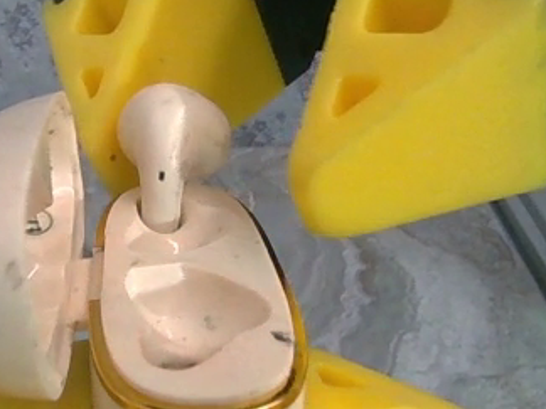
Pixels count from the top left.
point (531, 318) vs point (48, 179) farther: point (531, 318)
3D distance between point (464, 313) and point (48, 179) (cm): 39
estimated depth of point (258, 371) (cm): 6
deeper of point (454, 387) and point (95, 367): point (454, 387)
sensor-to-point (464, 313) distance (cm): 43
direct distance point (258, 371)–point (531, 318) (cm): 40
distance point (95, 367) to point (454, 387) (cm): 35
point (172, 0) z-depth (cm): 10
